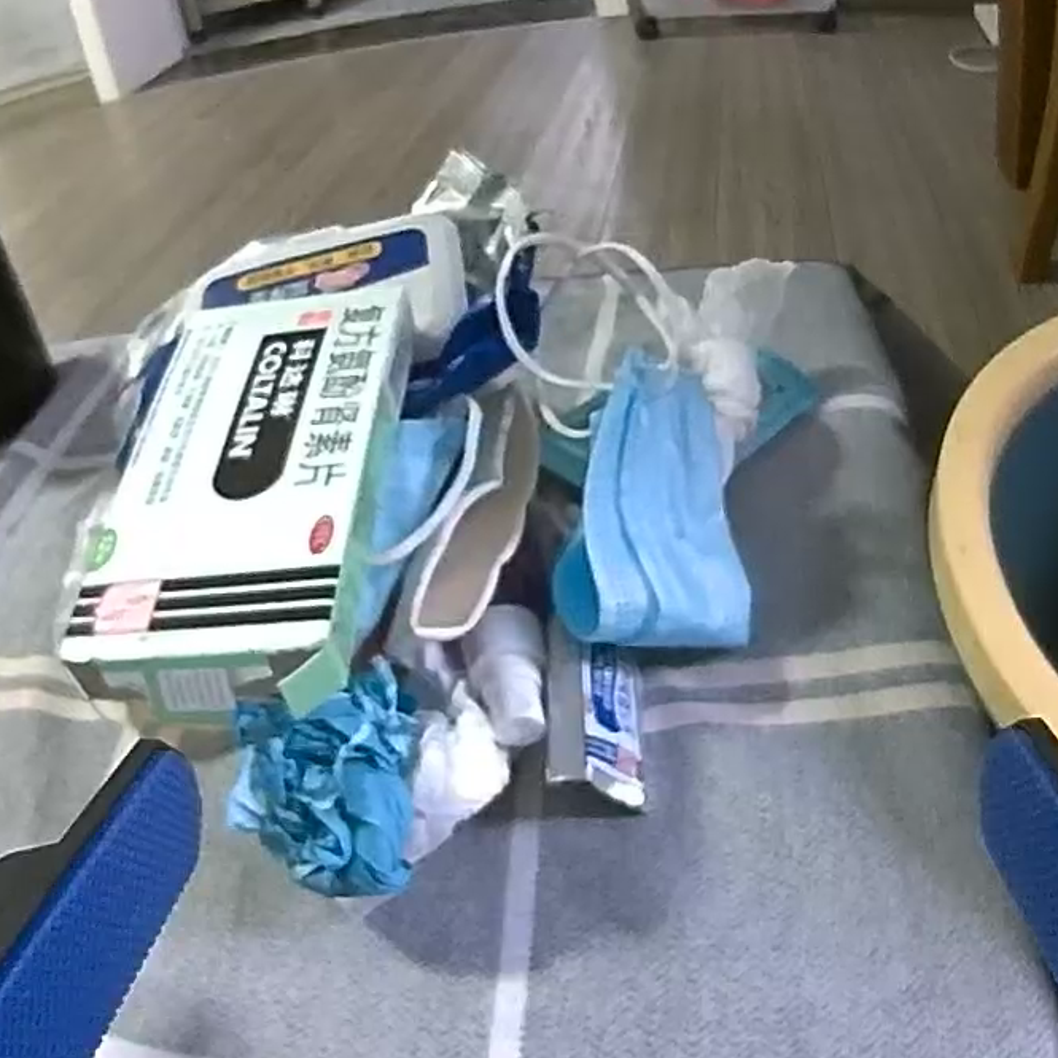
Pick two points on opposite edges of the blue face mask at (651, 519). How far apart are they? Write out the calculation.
Actual span: about 7.9 cm
Endpoints: (651, 357), (651, 646)
Span in pixels = 646 - 357 = 289 px
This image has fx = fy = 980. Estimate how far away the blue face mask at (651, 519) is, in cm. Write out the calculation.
Depth = focal length * actual span / span in pixels = 980 * 7.9 / 289 = 26.8 cm
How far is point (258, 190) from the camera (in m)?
1.256
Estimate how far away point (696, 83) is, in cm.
133.1
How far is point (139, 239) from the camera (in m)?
1.204
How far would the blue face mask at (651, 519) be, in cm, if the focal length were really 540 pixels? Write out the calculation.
Depth = focal length * actual span / span in pixels = 540 * 7.9 / 289 = 14.8 cm
